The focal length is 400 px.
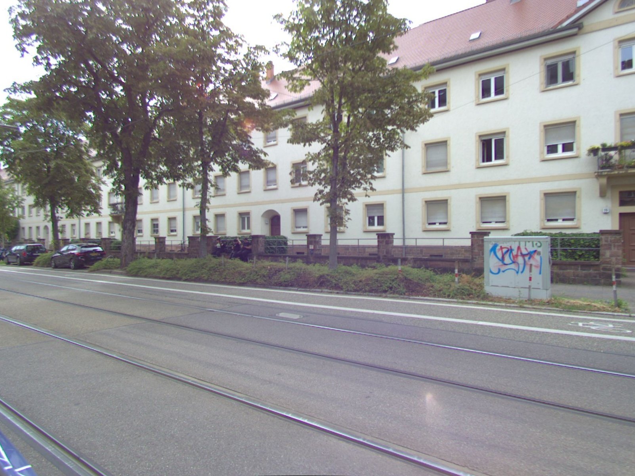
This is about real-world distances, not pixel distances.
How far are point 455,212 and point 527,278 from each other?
36.3ft

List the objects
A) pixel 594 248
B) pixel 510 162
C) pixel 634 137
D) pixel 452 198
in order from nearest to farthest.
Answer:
pixel 594 248, pixel 634 137, pixel 510 162, pixel 452 198

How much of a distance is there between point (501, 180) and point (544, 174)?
1789 millimetres

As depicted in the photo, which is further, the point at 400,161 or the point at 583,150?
the point at 400,161

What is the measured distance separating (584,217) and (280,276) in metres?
13.4

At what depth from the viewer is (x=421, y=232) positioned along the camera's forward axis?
21.4 metres

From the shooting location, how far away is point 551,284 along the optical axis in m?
9.39

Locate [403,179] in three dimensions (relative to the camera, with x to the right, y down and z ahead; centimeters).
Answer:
(469, -310, 2192)

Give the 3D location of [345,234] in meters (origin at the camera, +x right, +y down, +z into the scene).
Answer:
(1.66, -0.20, 24.17)

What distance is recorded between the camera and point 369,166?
1224 centimetres

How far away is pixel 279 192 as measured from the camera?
2716 centimetres

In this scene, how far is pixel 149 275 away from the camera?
16934mm

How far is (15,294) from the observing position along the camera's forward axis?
11568 millimetres

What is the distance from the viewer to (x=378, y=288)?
1105cm

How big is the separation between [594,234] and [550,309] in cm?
802

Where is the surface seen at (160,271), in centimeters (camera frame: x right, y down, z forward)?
(-678, 138, 1681)

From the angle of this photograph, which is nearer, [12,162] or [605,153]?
[605,153]

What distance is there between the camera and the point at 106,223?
41.3 metres

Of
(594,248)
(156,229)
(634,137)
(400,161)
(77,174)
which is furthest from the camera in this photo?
(156,229)

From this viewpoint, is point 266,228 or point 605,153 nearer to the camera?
point 605,153

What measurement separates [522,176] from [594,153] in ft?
9.11

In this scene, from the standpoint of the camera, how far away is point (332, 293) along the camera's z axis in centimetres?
1156

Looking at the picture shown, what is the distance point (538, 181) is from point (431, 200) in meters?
4.91
